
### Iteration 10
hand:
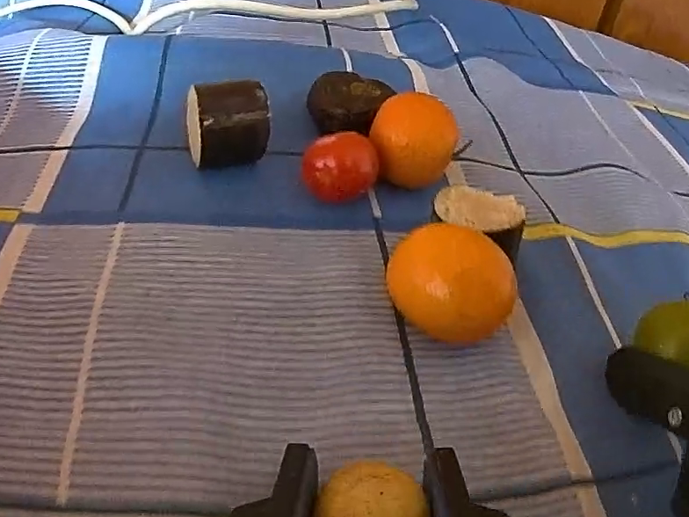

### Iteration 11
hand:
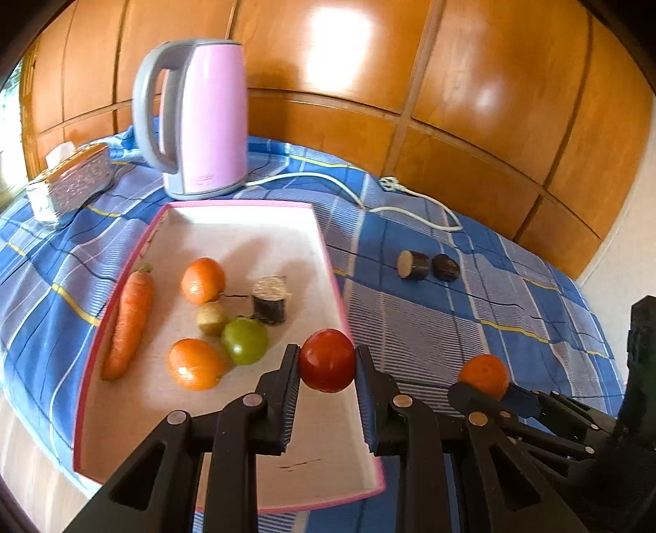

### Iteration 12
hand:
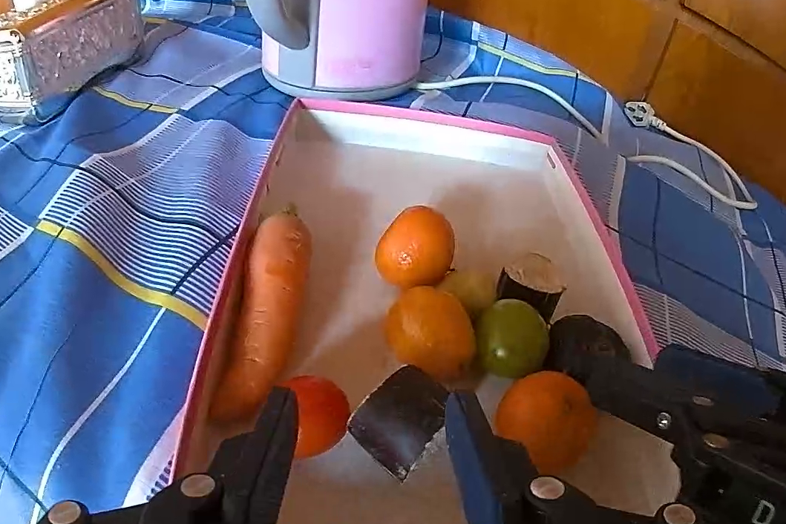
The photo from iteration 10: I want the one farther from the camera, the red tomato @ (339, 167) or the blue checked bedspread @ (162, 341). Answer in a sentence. The red tomato is more distant.
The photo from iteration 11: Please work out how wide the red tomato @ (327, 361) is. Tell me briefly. Approximately 2.5 cm.
